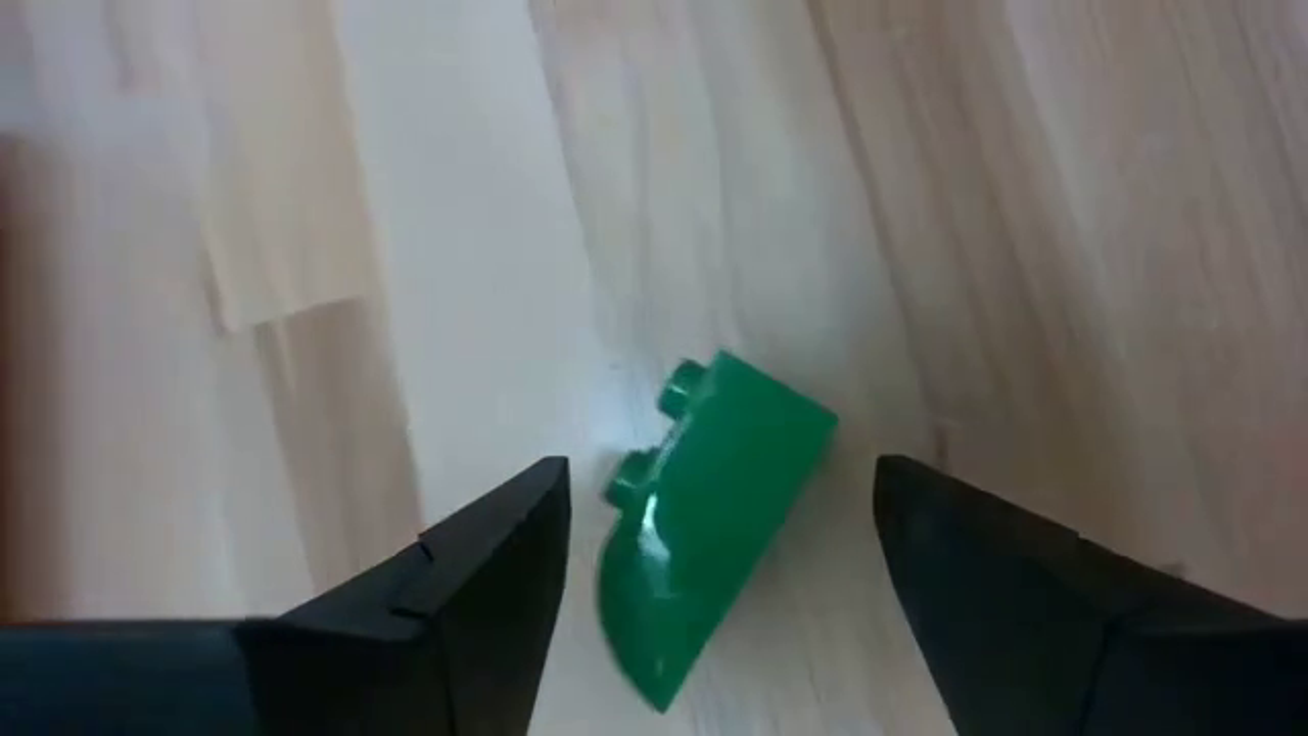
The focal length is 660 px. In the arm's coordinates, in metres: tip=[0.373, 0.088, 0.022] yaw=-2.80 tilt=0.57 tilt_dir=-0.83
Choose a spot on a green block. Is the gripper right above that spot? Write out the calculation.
Green block: pixel (704, 526)
Spot straight below the gripper: (721, 489)
Gap right in the image ≈ -0.001 m
Gap up in the image ≈ -0.006 m
Image right, in the arm's axes = (cos(yaw), sin(yaw)) = (cos(-2.80), sin(-2.80)) = (-0.942, -0.335)
Image up, in the arm's axes = (-sin(yaw), cos(yaw)) = (0.335, -0.942)
Move = gap right × image right + gap up × image up = -0.001 × (-0.942, -0.335) + (-0.006) × (0.335, -0.942) = (-0.001, 0.006) m
Target = tip + move = (0.373, 0.088) + (-0.001, 0.006) = (0.372, 0.094) m
Length of the move = √((-0.001)² + 0.006²) = 0.006 m
Lined up (within 0.02 m)? 0.006 < 0.02, so yes
